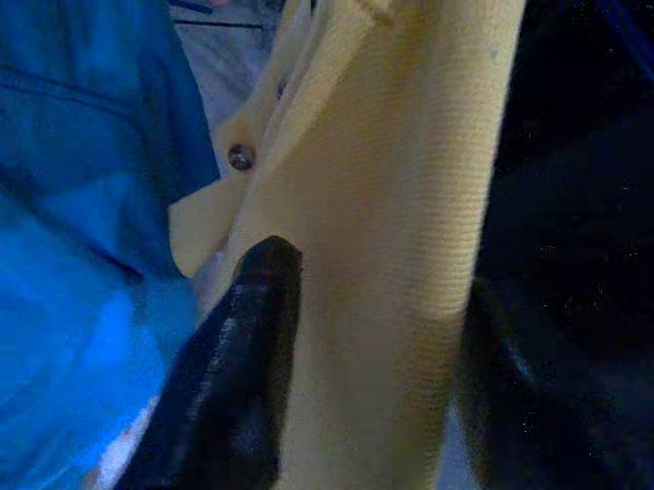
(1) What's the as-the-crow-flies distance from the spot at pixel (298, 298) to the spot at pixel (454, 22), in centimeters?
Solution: 5.5 centimetres.
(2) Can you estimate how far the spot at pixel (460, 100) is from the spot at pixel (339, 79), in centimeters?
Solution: 3.6 centimetres.
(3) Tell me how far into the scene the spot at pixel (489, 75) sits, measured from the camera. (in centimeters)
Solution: 6.8 centimetres.
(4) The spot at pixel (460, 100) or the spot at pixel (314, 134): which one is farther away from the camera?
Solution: The spot at pixel (314, 134).
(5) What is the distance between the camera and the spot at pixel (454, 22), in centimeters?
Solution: 6.8 centimetres.
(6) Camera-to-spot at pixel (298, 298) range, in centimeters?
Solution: 7.9 centimetres.
